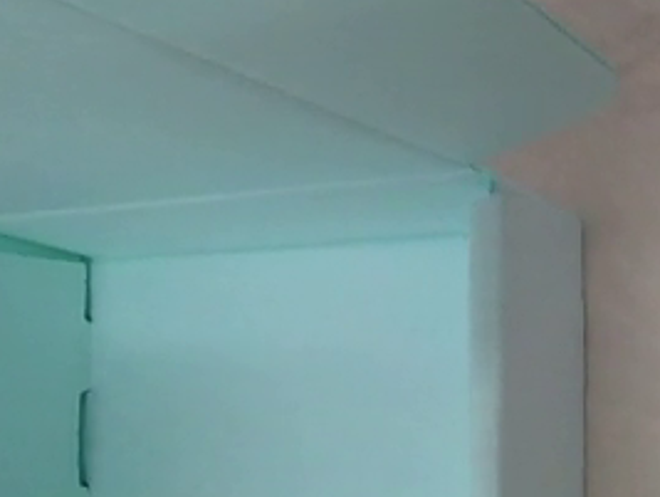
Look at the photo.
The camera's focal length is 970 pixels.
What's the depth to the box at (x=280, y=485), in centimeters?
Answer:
approx. 23.8cm
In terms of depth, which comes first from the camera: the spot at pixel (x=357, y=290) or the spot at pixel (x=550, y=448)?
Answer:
the spot at pixel (x=550, y=448)
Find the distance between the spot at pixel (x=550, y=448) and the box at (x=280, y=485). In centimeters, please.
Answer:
approx. 8.2cm
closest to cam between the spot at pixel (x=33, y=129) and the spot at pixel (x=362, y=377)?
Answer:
the spot at pixel (x=33, y=129)
